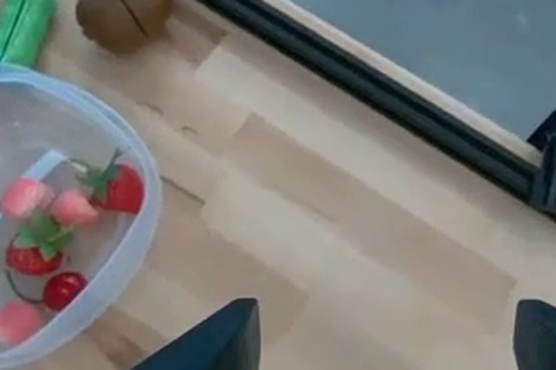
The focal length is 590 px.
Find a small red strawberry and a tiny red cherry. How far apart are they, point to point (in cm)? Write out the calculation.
Small red strawberry: at (112, 182), depth: about 36.9 cm
Tiny red cherry: at (65, 286), depth: about 35.5 cm
Offset across the image: about 6.9 cm
Depth offset = 36.9 - 35.5 = 1.4 cm
Total distance = sqrt(offset across the image^2 + depth offset^2) = sqrt(6.9^2 + 1.4^2) = 7.0 cm
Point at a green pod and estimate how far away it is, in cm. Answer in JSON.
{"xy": [24, 17], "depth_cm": 40.5}
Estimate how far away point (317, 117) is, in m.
0.42
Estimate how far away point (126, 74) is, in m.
0.43
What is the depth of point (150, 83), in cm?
42.5
